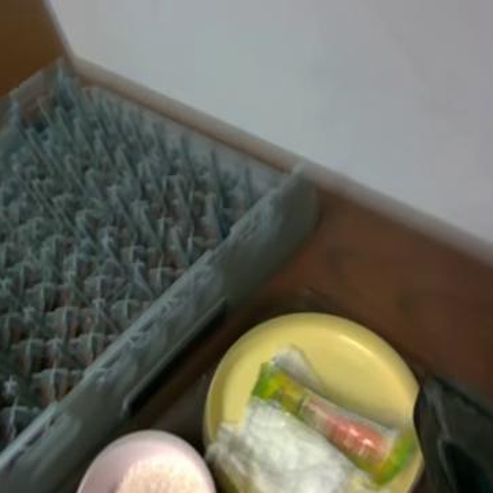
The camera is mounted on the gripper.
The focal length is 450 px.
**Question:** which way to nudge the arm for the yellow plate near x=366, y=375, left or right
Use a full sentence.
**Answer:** Horizontally, the yellow plate near x=366, y=375 is offset from the gripper to the right.

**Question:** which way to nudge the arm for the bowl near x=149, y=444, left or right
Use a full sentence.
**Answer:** Horizontally, the bowl near x=149, y=444 is offset from the gripper to the left.

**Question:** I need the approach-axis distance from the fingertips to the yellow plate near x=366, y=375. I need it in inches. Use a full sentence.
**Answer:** Looking down the gripper's axis, the fingertips are behind the yellow plate near x=366, y=375 by 9.9 in.

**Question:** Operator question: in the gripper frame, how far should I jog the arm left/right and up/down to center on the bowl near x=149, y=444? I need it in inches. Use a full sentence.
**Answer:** In gripper coordinates, pointing the fingers straight at the bowl near x=149, y=444 calls for a shift of 1.4 in left and 9.7 in down.

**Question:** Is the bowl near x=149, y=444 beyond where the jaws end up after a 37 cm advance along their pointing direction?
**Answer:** No.

